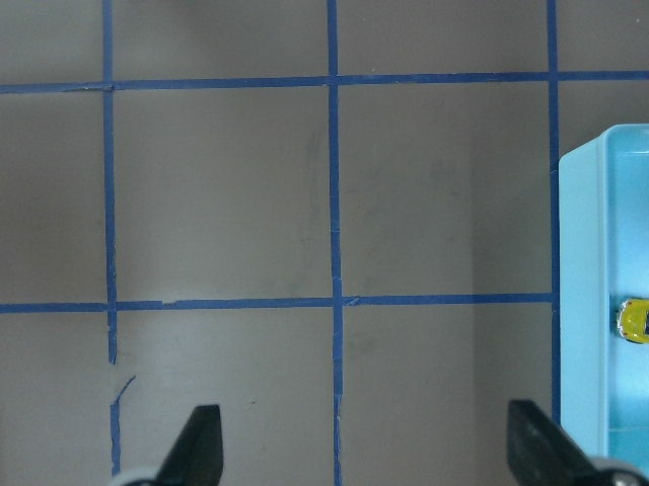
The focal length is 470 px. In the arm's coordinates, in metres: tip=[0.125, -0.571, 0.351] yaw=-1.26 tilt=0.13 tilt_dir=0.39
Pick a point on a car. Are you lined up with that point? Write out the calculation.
Car: pixel (630, 321)
Where the gripper would land: (342, 307)
Gap right in the picture ≈ 0.299 m
Gap up in the picture ≈ -0.016 m
Picture right, in the arm's axes = (cos(yaw), sin(yaw)) = (cos(-1.26), sin(-1.26)) = (0.306, -0.952)
Picture up, in the arm's axes = (-sin(yaw), cos(yaw)) = (0.952, 0.306)
Move = gap right · picture right + gap up · picture up = 0.299 · (0.306, -0.952) + (-0.016) · (0.952, 0.306) = (0.076, -0.290) m
Target = tip + move = (0.125, -0.571) + (0.076, -0.290) = (0.201, -0.861) m
Length of the move = √(0.076² + (-0.290)²) = 0.300 m
Lined up (within 0.02 m)? 0.300 ≥ 0.02, so no
